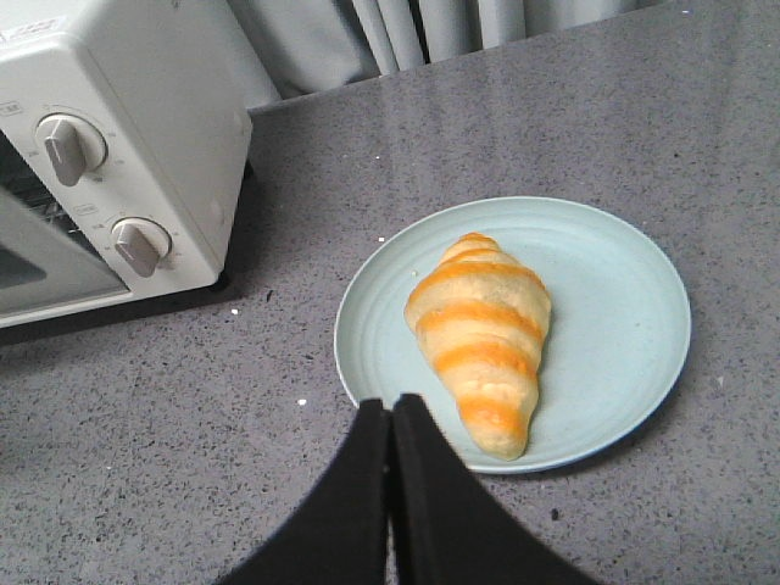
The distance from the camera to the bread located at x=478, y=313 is 32 centimetres.
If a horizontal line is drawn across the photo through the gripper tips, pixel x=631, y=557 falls below it.
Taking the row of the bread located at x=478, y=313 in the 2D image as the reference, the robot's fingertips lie below it.
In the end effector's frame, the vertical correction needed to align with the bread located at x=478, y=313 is 6 centimetres down.
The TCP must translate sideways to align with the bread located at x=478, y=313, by 5 centimetres right.
